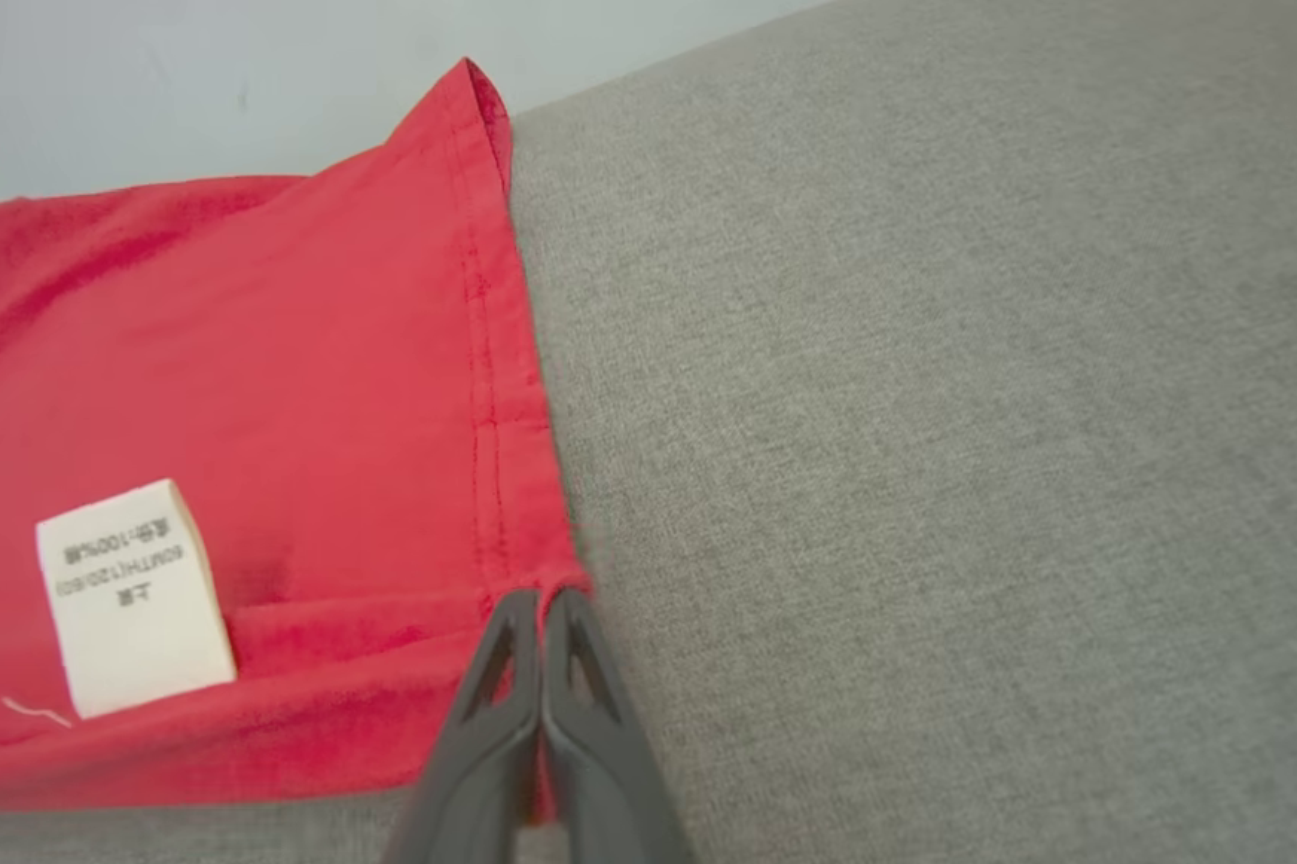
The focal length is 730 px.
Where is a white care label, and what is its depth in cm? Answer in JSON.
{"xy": [146, 652], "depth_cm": 11.0}
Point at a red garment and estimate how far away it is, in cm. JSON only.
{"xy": [246, 336], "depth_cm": 22.1}
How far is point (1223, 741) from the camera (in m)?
0.110
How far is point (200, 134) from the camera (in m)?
0.430
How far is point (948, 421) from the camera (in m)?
0.151
